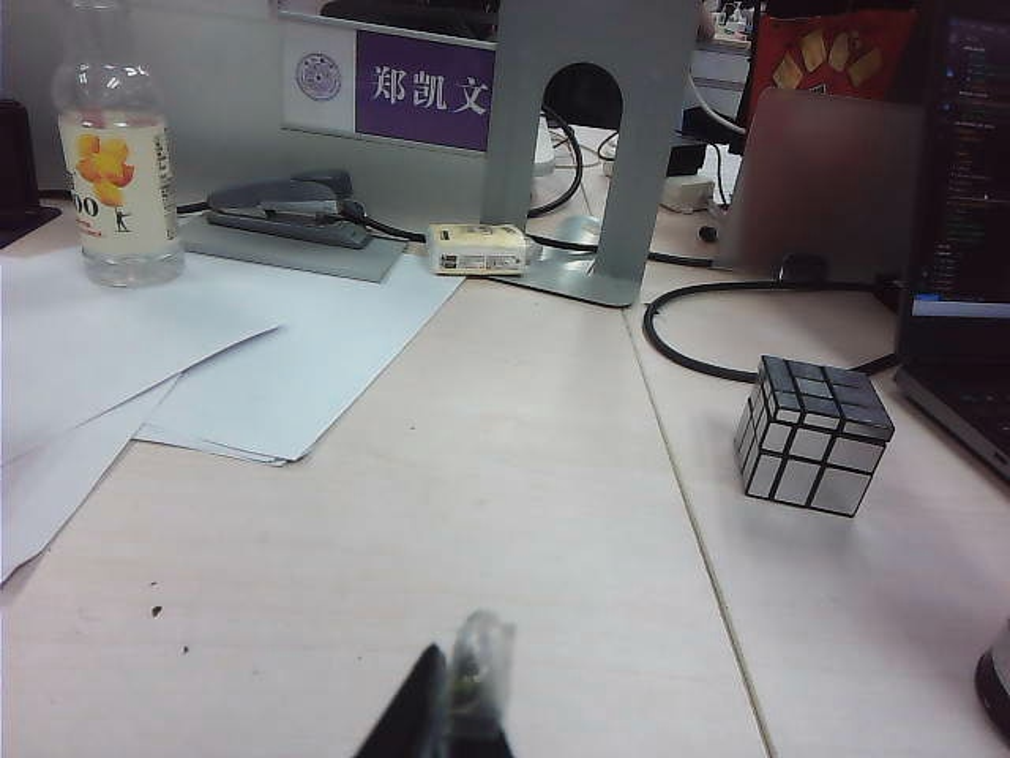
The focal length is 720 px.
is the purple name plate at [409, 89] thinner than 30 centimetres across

Yes

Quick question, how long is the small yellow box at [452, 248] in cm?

About 8.0 centimetres

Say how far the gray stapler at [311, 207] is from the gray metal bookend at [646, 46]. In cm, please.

About 29.6 centimetres

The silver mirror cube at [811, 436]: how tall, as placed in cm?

About 5.8 centimetres

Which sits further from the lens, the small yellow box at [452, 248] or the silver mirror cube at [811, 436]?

The small yellow box

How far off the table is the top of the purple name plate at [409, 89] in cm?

About 15.8 centimetres

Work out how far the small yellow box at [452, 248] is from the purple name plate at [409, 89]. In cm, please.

About 13.9 centimetres

